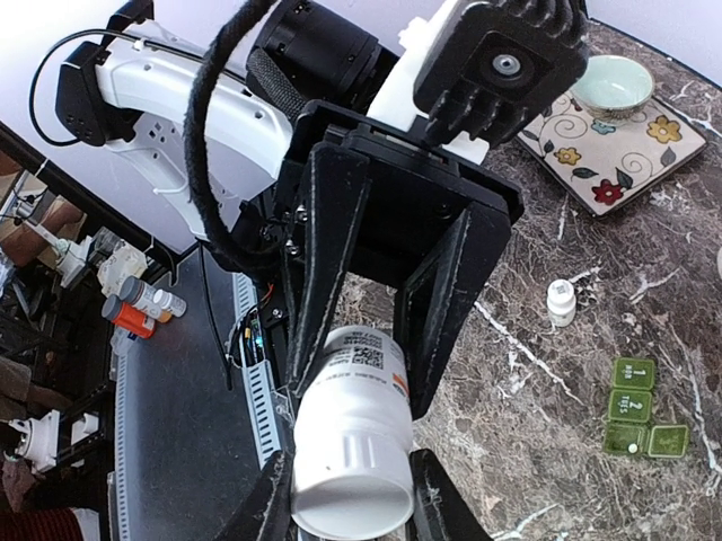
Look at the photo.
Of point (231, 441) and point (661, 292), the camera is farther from point (231, 441).
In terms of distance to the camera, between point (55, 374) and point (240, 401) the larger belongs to point (55, 374).
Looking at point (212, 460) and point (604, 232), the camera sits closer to point (604, 232).
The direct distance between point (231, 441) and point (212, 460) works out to five centimetres.
